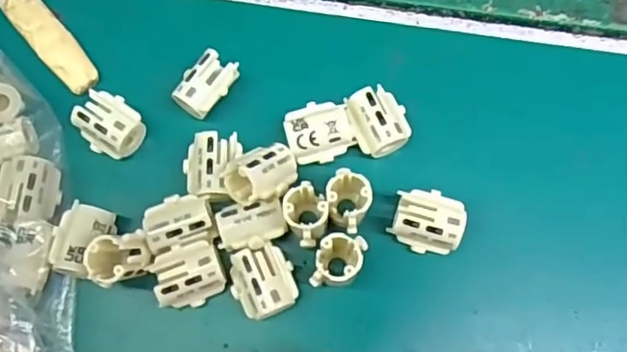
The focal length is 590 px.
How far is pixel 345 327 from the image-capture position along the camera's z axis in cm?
19.4

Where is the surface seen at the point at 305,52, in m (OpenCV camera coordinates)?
(-0.003, -0.046, 0.220)

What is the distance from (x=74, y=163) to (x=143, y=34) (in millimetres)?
54

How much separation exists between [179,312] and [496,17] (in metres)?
0.16

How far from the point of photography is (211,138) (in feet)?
0.64

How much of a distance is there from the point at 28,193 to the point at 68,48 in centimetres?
5.8

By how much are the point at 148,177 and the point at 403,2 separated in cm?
11.6

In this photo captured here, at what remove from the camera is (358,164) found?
203mm

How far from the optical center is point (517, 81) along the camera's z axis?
21.1cm

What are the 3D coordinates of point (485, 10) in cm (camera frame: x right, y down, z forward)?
(6.5, -6.3, 22.1)

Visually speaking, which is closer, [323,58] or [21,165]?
[21,165]

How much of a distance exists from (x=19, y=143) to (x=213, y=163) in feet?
0.22

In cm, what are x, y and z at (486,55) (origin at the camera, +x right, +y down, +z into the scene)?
(6.4, -4.4, 21.6)

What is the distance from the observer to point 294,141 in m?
0.20

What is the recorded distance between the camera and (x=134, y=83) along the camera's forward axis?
0.21 meters

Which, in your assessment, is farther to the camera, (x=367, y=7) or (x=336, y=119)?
(x=367, y=7)

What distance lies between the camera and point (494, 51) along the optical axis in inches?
8.53

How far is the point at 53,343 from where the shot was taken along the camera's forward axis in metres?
0.19

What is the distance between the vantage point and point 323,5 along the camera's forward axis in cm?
22.5
